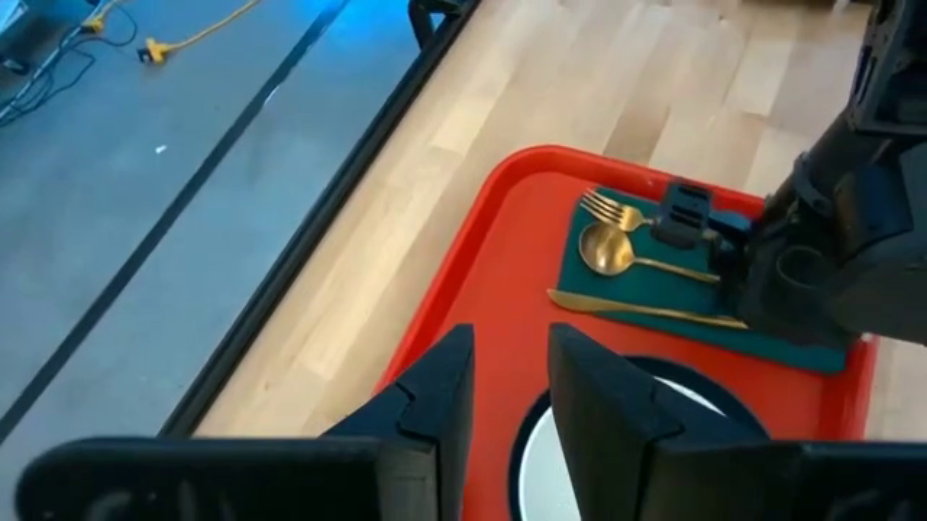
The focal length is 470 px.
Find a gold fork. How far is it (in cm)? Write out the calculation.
Position in the image: (619, 214)
Edge pixels: (582, 196), (641, 225)
Size in pixels = sqrt((641 - 582)**2 + (225 - 196)**2) = 66 px
True size ~ 6.4 cm
Depth = focal length * true size / size in pixels = 470 * 6.4 / 66 = 45.6 cm
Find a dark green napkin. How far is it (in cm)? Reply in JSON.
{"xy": [648, 287], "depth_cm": 42.9}
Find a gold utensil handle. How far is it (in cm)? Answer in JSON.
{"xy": [693, 274], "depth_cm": 42.4}
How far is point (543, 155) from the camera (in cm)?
50.4
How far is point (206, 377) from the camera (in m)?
0.46
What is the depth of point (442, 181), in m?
0.53
